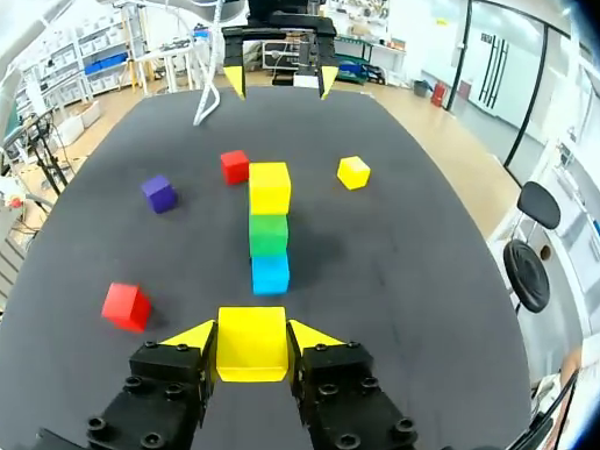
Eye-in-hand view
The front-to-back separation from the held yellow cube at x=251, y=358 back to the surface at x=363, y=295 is 14.2 centimeters.
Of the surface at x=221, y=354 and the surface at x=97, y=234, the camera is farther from the surface at x=97, y=234.
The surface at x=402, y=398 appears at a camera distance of 15.9 centimeters.
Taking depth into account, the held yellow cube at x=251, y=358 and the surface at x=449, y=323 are 22.6 centimeters apart.
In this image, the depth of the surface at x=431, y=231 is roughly 29.7 centimeters.
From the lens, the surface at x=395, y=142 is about 45.1 centimeters away.
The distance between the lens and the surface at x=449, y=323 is 21.1 centimeters.
